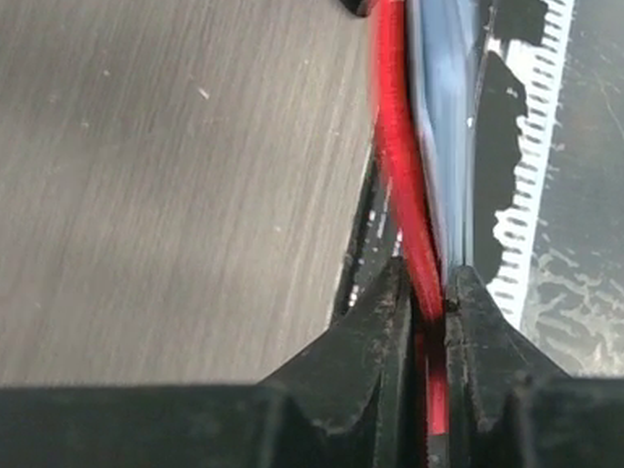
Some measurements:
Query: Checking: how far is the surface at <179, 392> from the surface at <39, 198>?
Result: Around 42.5 cm
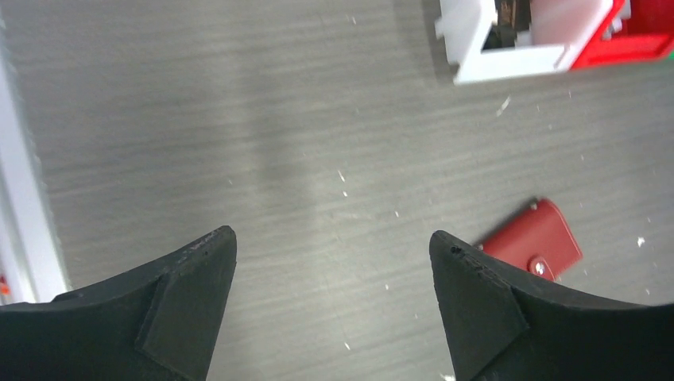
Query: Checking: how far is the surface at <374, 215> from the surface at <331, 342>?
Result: Around 13.0 cm
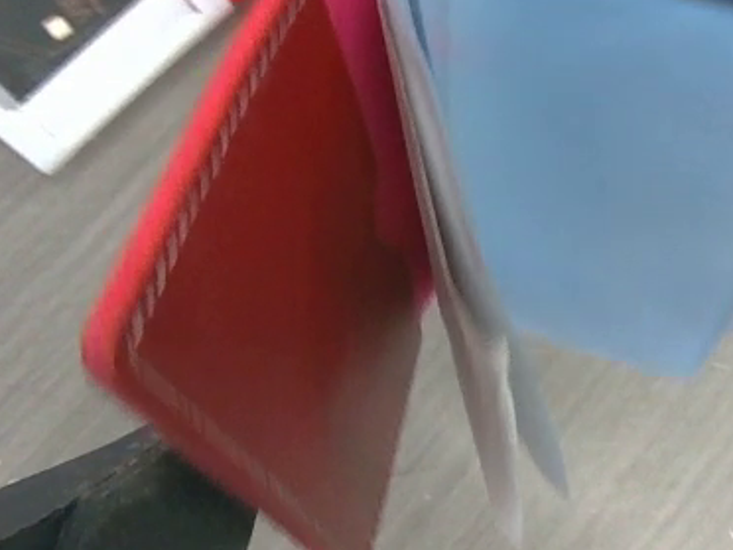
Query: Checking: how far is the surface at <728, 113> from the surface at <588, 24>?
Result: Around 2.4 cm
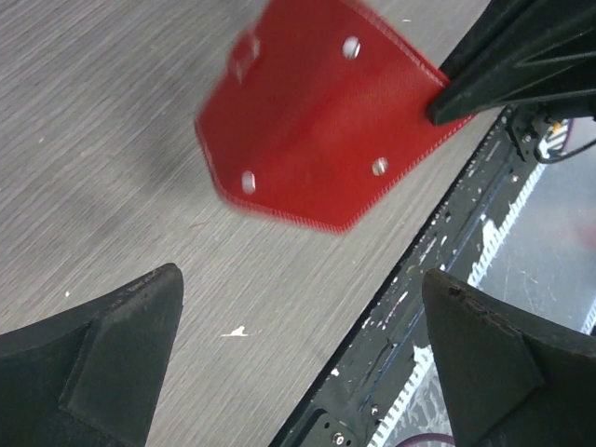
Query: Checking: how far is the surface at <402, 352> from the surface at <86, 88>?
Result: Around 38.2 cm
